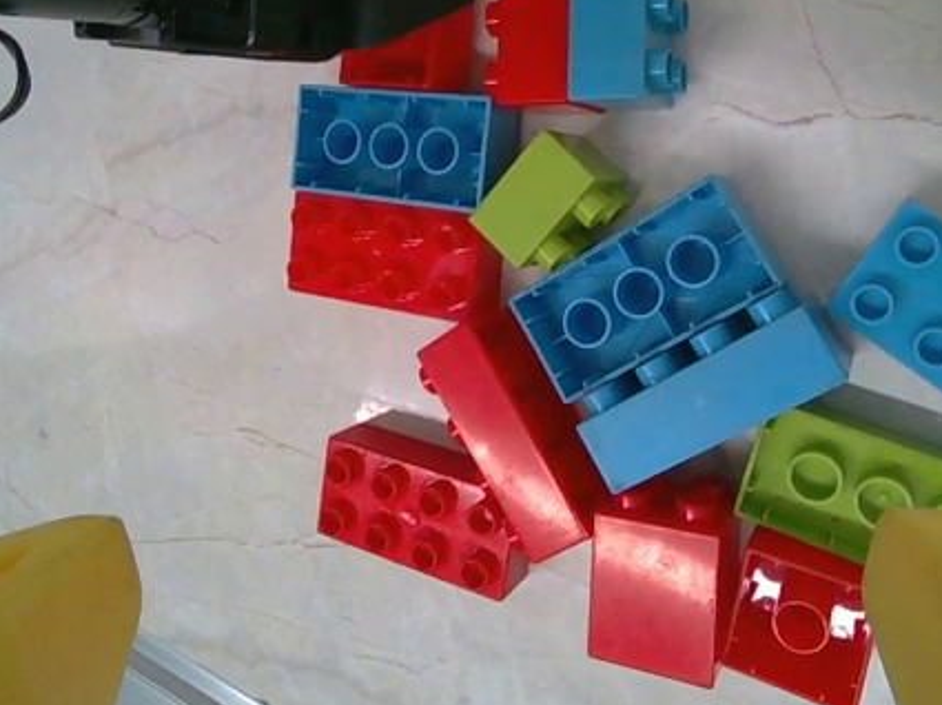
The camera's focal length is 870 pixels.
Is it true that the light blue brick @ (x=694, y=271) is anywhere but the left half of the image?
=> yes
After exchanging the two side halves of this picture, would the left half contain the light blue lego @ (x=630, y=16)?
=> yes
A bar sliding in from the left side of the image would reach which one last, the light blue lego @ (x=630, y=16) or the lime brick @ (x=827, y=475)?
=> the lime brick
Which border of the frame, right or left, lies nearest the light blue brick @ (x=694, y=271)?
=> right
